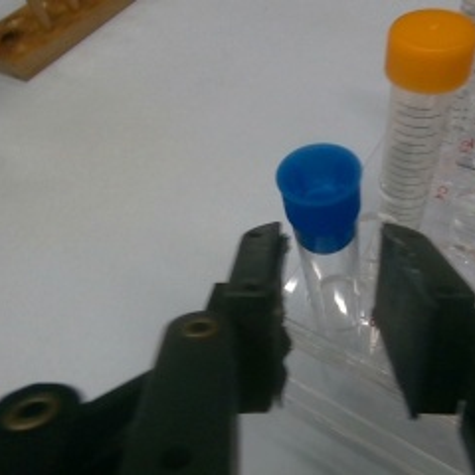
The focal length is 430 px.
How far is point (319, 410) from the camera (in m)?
0.166
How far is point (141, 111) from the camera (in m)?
0.290
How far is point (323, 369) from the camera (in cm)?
17.6
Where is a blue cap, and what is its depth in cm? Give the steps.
Position in the image: (319, 173)
Endpoints: (319, 145), (319, 252)
Size in pixels = 252 − 145 = 107 px
Actual size ≈ 2.1 cm
Depth = focal length × actual size ÷ size in pixels = 430 × 2.1 ÷ 107 = 8.4 cm
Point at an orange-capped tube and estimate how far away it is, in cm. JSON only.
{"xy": [432, 34], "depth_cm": 9.9}
